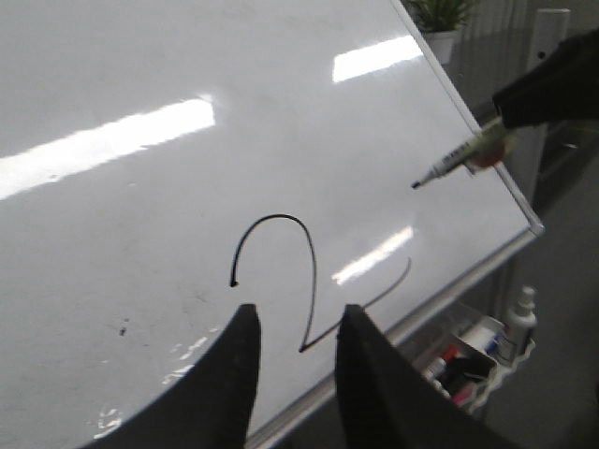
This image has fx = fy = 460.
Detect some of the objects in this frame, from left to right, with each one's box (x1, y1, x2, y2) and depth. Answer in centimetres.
whiteboard: [0, 0, 534, 449]; 44.1 cm
white spray bottle: [497, 286, 537, 365]; 66.8 cm

